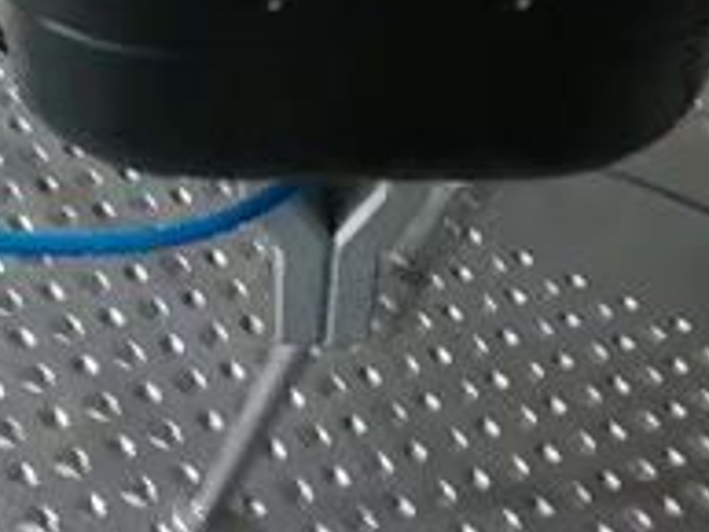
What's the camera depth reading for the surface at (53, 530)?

28.2 cm.

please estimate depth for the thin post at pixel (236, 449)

26.7 cm.

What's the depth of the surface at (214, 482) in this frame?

27.9 cm.

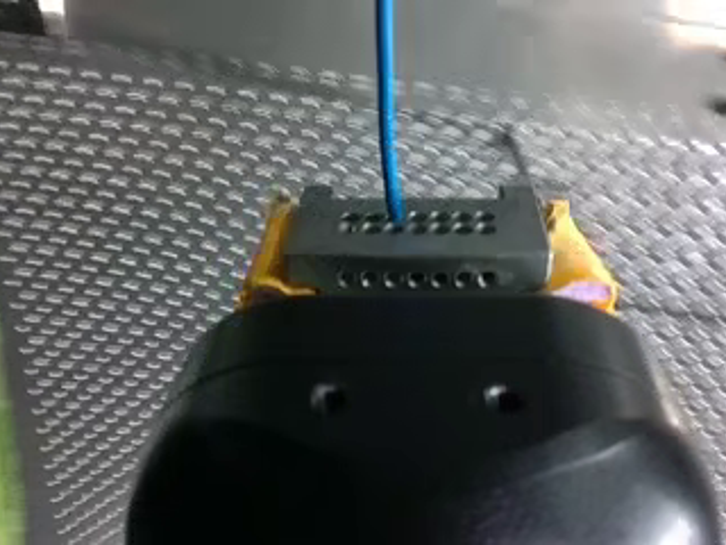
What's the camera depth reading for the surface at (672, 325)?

48.8 cm.

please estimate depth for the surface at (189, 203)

47.9 cm.

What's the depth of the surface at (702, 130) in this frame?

42.3 cm.

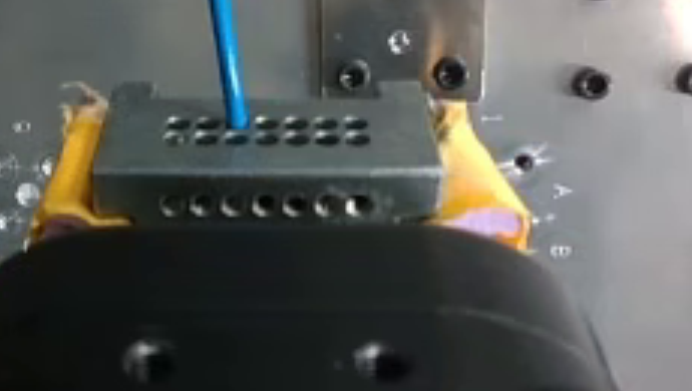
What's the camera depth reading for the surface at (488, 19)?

28.9 cm.

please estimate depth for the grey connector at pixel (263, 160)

12.2 cm.

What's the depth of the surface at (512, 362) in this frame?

7.9 cm.

